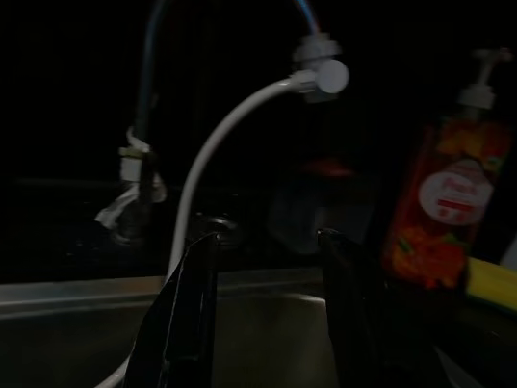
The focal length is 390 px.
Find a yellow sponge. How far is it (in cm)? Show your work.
Pixel: (505, 288)
Opposite edges: (498, 309), (511, 268)
Span in pixels = sqrt((511 - 498)^2 + (309 - 268)^2) = 43 px
Physical span ≈ 5.3 cm
Depth = focal length * physical span / span in pixels = 390 * 5.3 / 43 = 48.1 cm
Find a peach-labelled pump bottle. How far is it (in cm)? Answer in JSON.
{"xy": [444, 197], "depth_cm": 43.4}
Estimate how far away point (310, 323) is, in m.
0.434
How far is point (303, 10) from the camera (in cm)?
33.2
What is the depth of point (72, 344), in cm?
35.6
